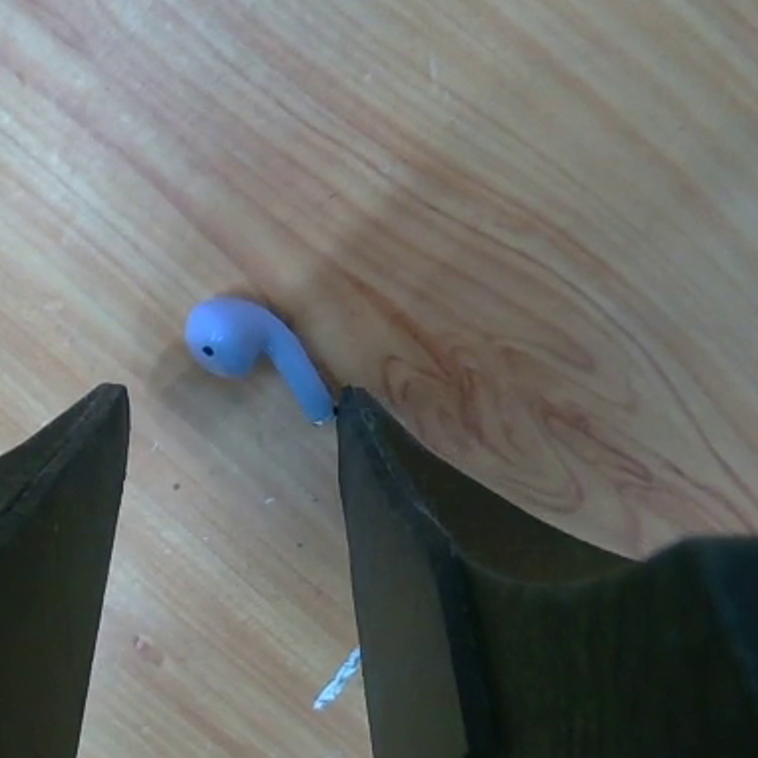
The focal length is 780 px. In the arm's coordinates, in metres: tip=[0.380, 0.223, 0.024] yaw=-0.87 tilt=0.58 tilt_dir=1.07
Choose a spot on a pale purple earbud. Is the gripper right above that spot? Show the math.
Pale purple earbud: pixel (233, 331)
Spot straight below the gripper: (241, 390)
Error right in the image ≈ -0.001 m
Error up in the image ≈ 0.015 m
Image right, in the arm's axes = (cos(yaw), sin(yaw)) = (cos(-0.87), sin(-0.87)) = (0.645, -0.764)
Image up, in the arm's axes = (-sin(yaw), cos(yaw)) = (0.764, 0.645)
Move = error right * image right + error up * image up = -0.001 * (0.645, -0.764) + 0.015 * (0.764, 0.645) = (0.011, 0.010) m
New position = tip + move = (0.380, 0.223) + (0.011, 0.010) = (0.391, 0.233) m
Distance to move = sqrt(0.011^2 + 0.010^2) = 0.015 m
Lined up (within 0.02 m)? 0.015 < 0.02, so yes
